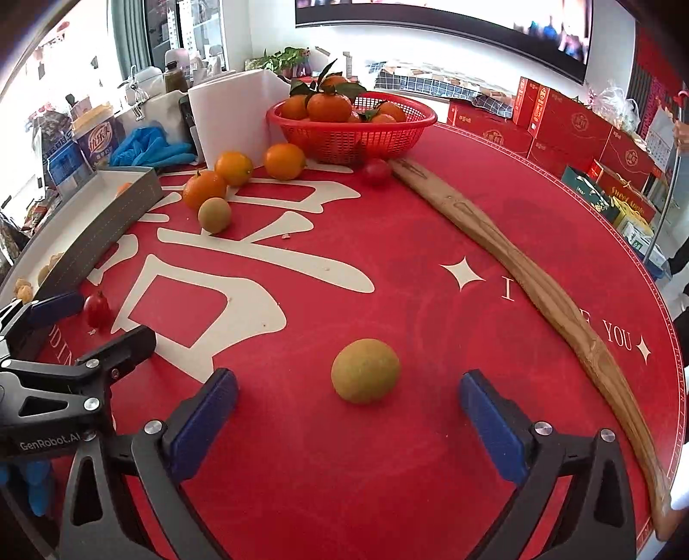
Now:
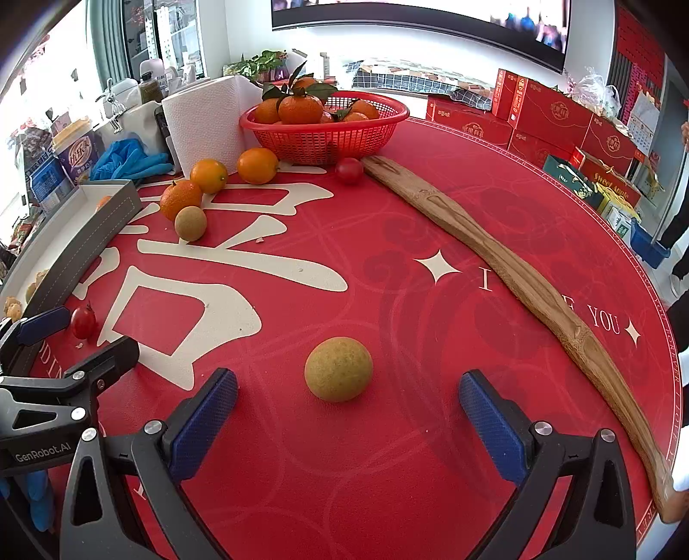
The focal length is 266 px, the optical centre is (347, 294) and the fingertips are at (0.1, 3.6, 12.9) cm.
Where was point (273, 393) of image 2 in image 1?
[295, 391]
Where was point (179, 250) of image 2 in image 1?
[201, 241]
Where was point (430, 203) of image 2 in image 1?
[456, 209]
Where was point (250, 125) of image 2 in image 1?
[278, 120]
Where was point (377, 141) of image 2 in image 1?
[404, 144]
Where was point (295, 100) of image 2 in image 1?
[324, 98]
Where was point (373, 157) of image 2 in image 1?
[400, 160]
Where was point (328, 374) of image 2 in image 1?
[357, 375]
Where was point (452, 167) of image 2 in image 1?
[476, 174]
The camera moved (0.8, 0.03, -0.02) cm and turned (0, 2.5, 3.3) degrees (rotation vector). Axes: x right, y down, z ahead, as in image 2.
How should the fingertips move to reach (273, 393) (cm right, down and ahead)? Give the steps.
Same point in image 1: (295, 391)
Lens distortion: too large to triangulate
Estimated depth ≈ 11.1 cm
Right of the camera ≈ -3.3 cm
Down from the camera ≈ 4.5 cm
Offset = (right, down, depth) - fingertips = (-3.3, 4.5, 11.1) - (0.1, 3.6, 12.9) = (-3.4, 0.9, -1.8) cm
Would closing now pinch that exact spot? maybe
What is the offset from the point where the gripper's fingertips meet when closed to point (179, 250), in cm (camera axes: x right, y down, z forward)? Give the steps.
Same point in image 1: (201, 241)
Lens distortion: too large to triangulate
Estimated depth ≈ 16.6 cm
Right of the camera ≈ -12.4 cm
Down from the camera ≈ -3.2 cm
Offset = (right, down, depth) - fingertips = (-12.4, -3.2, 16.6) - (0.1, 3.6, 12.9) = (-12.5, -6.8, 3.7) cm
Would closing now pinch that exact spot? no
